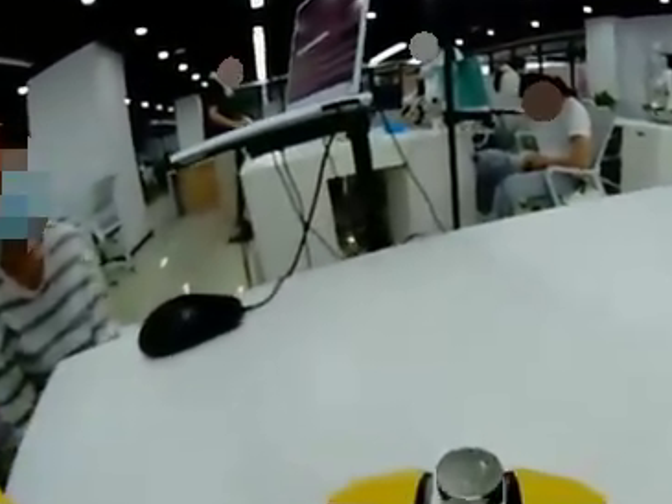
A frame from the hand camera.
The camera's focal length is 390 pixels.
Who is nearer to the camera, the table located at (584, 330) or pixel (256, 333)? The table located at (584, 330) is the nearer one.
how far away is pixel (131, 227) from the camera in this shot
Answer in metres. 4.012 metres from the camera.
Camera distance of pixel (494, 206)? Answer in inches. That's 70.3 inches.
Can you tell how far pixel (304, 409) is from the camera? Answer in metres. About 0.225 metres.
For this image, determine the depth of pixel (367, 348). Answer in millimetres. Looks like 272 millimetres.
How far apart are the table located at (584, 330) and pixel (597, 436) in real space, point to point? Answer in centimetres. They're about 10.3 centimetres apart.
